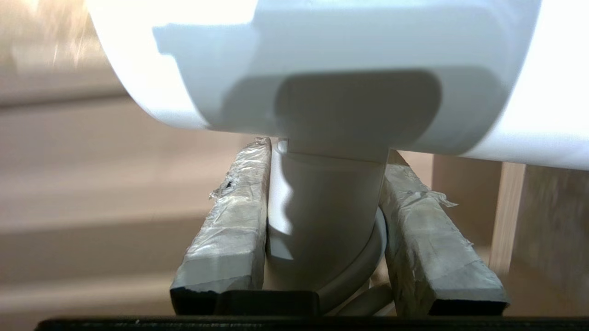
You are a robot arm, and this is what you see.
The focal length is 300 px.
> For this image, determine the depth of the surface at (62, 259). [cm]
35.0 centimetres
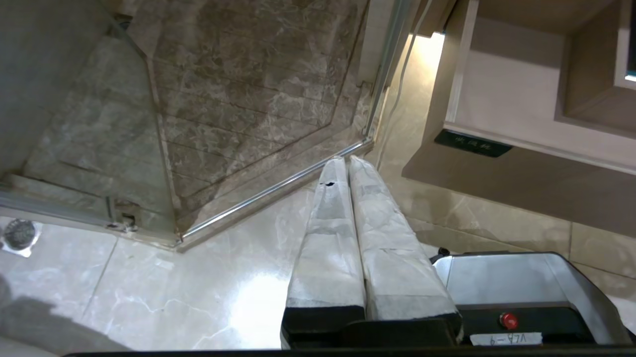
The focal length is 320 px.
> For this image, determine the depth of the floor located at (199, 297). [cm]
77.1 centimetres
